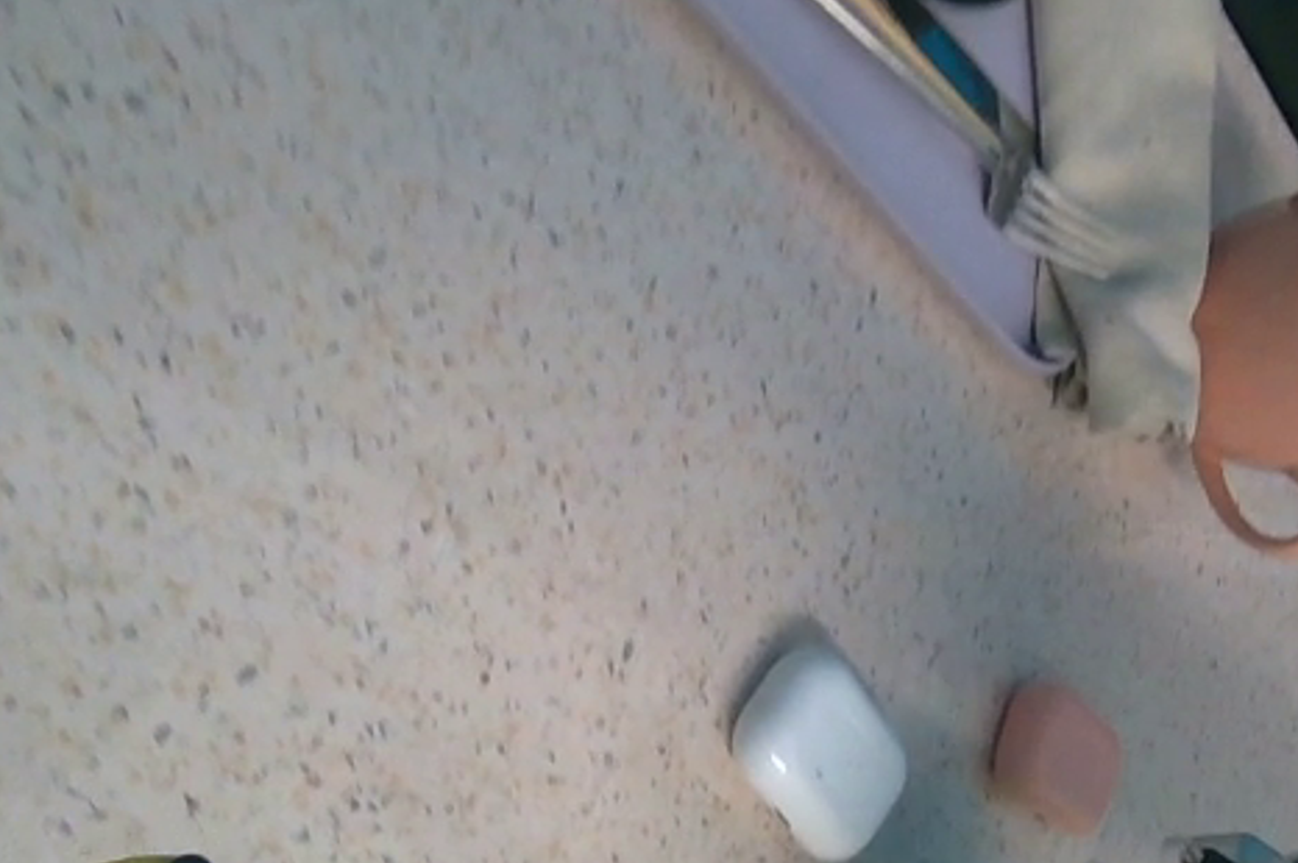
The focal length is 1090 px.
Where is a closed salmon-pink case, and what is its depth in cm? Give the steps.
Pixel: (1059, 755)
Opposite edges: (1034, 817), (1078, 694)
Size in the image = sqrt((1078 - 1034)^2 + (817 - 694)^2) = 131 px
True size: about 4.6 cm
Distance from the camera = focal length * true size / size in the image = 1090 * 4.6 / 131 = 38.3 cm
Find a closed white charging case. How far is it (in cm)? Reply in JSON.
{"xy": [817, 750], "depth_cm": 30.1}
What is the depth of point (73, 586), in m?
0.20
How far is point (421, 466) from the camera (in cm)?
24.5
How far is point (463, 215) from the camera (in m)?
0.25
